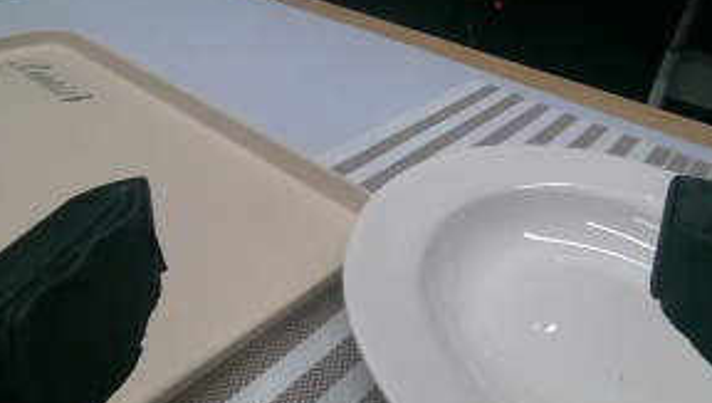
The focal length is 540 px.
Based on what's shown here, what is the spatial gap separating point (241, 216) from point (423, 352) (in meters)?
0.132

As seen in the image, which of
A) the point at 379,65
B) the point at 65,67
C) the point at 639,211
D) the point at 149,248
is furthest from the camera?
the point at 379,65

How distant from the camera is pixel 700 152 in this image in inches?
14.69

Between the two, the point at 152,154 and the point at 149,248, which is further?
the point at 152,154

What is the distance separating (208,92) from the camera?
40.0 cm

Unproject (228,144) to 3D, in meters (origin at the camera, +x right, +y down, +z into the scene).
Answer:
(-0.079, -0.036, 0.332)

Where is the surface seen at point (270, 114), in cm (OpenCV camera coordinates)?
(-6.0, -6.1, 37.7)

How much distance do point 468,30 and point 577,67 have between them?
1.322 ft

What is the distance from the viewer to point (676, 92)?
1.551 metres

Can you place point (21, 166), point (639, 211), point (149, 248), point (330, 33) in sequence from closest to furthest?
point (149, 248) → point (639, 211) → point (21, 166) → point (330, 33)

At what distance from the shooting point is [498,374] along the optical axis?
198 mm

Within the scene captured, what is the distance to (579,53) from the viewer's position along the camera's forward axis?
5.844ft

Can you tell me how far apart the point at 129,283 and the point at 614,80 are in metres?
1.909

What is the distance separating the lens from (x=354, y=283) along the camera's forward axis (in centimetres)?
19.5

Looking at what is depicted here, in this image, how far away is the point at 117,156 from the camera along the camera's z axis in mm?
313

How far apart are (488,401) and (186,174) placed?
8.00 inches

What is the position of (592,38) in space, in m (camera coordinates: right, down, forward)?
(0.778, -0.538, 1.731)

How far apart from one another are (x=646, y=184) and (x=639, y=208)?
1.7 cm

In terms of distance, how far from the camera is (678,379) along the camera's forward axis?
0.664ft

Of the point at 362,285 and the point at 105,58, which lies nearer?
the point at 362,285

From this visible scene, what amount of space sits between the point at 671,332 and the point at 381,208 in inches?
5.02

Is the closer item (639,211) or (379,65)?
(639,211)

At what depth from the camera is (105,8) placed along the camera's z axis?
0.549 meters
